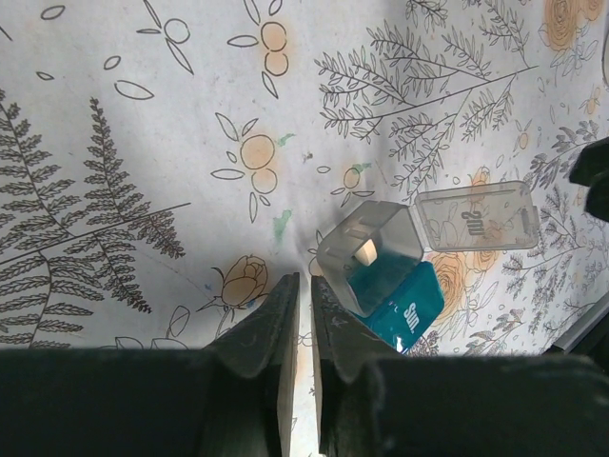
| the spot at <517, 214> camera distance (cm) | 15.1 |
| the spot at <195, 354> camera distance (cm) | 3.6 |
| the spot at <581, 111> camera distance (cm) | 26.9 |
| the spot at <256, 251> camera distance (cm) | 14.1 |
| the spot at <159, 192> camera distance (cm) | 11.9 |
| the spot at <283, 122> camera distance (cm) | 13.8 |
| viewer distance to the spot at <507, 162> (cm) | 22.6 |
